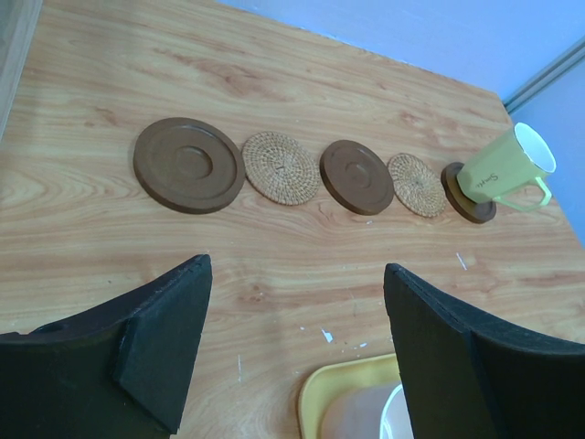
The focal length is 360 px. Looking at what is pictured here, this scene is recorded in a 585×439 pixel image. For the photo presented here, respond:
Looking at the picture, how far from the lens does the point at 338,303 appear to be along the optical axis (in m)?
0.372

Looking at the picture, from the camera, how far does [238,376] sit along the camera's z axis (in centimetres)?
29.4

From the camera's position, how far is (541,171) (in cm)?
46.7

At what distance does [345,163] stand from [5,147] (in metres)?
0.349

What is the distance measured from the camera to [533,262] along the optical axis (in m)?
0.580

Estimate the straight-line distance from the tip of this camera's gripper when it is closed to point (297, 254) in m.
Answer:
0.227

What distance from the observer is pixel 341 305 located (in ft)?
1.220

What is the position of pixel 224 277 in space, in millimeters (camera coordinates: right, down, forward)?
(-68, 50, 328)

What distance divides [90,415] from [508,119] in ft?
3.076

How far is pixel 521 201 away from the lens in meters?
0.654

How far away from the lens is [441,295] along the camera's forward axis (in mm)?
103

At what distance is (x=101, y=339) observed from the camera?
0.067 m

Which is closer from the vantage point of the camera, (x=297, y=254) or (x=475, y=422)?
(x=475, y=422)

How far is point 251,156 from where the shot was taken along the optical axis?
0.400 m

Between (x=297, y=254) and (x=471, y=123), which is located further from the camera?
(x=471, y=123)

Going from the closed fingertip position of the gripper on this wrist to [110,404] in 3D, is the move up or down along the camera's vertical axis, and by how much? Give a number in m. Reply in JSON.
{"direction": "down", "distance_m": 0.018}

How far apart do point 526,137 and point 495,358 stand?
0.537m

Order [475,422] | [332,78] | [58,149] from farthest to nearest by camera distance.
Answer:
1. [332,78]
2. [58,149]
3. [475,422]

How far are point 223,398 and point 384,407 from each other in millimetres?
126

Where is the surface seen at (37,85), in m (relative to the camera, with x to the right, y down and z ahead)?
(-0.243, -0.128, 0.329)

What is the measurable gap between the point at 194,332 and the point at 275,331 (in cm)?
20.9

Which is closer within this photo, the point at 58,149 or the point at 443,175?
the point at 58,149

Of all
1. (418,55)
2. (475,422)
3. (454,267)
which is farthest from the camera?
(418,55)

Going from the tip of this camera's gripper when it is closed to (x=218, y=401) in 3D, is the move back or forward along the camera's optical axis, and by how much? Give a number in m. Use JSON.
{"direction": "forward", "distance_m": 0.130}

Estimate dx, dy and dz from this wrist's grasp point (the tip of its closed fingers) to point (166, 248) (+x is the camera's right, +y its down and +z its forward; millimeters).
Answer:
(-116, 4, 166)

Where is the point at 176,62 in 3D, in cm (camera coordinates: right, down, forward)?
(-14.4, -19.0, 42.1)

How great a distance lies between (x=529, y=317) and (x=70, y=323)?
0.587 meters
